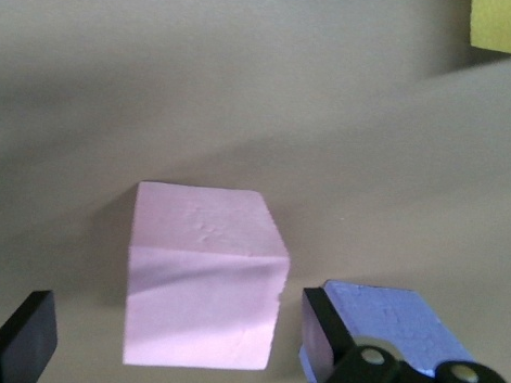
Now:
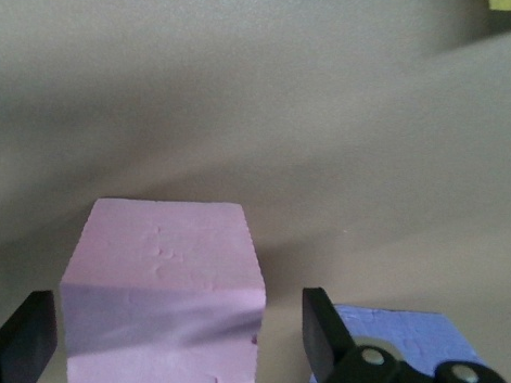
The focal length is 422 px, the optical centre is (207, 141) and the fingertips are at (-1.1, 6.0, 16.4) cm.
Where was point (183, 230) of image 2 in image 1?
[218, 210]
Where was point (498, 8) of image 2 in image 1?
[477, 45]
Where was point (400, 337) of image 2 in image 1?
[382, 307]
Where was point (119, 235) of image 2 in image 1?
[166, 212]
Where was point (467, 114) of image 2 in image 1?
[446, 127]
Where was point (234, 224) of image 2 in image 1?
[257, 207]
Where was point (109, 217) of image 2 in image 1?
[154, 197]
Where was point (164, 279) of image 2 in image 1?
[210, 247]
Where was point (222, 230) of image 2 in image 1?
[249, 212]
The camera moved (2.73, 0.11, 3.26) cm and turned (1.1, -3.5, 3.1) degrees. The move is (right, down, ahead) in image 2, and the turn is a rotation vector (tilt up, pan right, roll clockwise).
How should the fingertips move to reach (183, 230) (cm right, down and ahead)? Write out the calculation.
In image 1: (218, 210)
Lens distortion: small
Corrected for the turn = (218, 210) rotated by (-1.1, 3.5, -3.1) degrees = (248, 217)
Parallax in x = 248 - 183 = 65 px
Pixels from centre = 248 - 207 = 41 px
Depth = (focal length · move right - pixels from centre · move ahead) / parallax = (422 · 2.73 - 41 · 3.26) / 65 = (1152.06 - 133.66) / 65 = 1018.4 / 65 = 15.7 cm
Right of the camera = (x - centre x) · depth / focal length = (183 - 207) · 15.7 / 422 = -0.9 cm
Down from the camera = (y - centre y) · depth / focal length = (230 - 141) · 15.7 / 422 = 3.3 cm
Offset = (right, down, depth) - fingertips = (-0.9, 3.3, 15.7) - (-1.1, 6.0, 16.4) = (0.2, -2.7, -0.7) cm
Between the fingers? no
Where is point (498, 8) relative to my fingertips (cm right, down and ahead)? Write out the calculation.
In image 1: (477, 45)
Lens distortion: small
Corrected for the turn = (477, 45) rotated by (-1.1, 3.5, -3.1) degrees = (508, 34)
Parallax in y = 34 - 8 = 26 px
Pixels from centre = 34 - 141 = -107 px
Depth = (focal length · move down - pixels from centre · move ahead) / parallax = (422 · 0.11 - (-107) · 3.26) / 26 = (46.42 - (-348.82)) / 26 = 395.24 / 26 = 15.2 cm
Right of the camera ≈ 10.6 cm
Down from the camera ≈ -4.9 cm
Offset = (right, down, depth) - fingertips = (10.6, -4.9, 15.2) - (-1.1, 6.0, 16.4) = (11.7, -10.9, -1.2) cm
Between the fingers? no
